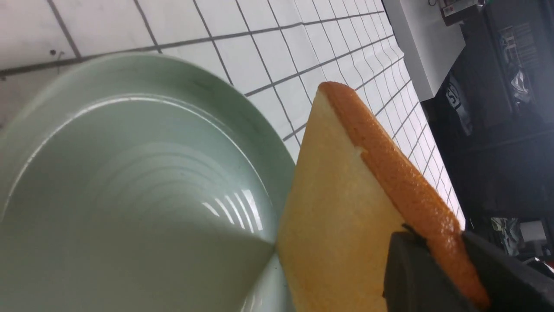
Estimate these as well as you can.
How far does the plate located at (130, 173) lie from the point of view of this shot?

Roughly 18.2 centimetres from the viewpoint.

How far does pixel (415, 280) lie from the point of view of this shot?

Roughly 8.8 centimetres from the viewpoint.

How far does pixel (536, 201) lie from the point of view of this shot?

Roughly 277.0 centimetres from the viewpoint.

